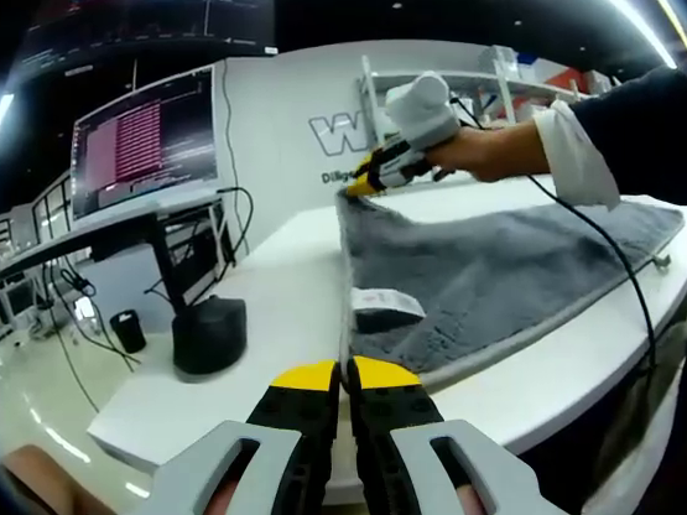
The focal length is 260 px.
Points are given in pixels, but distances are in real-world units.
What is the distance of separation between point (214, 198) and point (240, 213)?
8.296ft

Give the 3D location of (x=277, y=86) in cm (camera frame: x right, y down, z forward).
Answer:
(-74.5, -192.5, 245.0)

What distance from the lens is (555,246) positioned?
0.220 m

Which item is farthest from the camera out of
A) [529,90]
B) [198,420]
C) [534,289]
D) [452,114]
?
[529,90]

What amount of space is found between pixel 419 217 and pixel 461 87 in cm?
289.7

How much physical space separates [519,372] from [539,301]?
0.066 metres

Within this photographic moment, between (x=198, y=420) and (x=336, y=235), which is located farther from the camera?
(x=336, y=235)

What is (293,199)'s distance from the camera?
2799mm

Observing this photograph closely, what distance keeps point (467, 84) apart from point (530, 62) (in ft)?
5.908

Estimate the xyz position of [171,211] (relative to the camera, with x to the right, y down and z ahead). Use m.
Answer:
(-0.134, -0.034, 0.171)

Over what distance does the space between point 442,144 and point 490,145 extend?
0.187 ft

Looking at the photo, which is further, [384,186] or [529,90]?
[529,90]

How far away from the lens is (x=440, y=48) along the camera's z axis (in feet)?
7.822

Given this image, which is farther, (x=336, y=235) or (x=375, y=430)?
(x=336, y=235)

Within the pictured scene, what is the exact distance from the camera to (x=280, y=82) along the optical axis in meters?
2.443

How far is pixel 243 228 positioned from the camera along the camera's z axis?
2.635m

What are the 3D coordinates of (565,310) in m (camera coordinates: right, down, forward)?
(0.153, 0.039, 0.131)

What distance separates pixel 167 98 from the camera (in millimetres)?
325

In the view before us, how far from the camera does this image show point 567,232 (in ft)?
0.834

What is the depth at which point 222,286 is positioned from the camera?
0.331 metres

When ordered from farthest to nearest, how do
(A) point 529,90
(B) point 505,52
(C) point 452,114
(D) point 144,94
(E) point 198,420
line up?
1. (A) point 529,90
2. (B) point 505,52
3. (D) point 144,94
4. (C) point 452,114
5. (E) point 198,420

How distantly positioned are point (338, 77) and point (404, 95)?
2948mm

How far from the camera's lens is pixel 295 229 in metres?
0.711
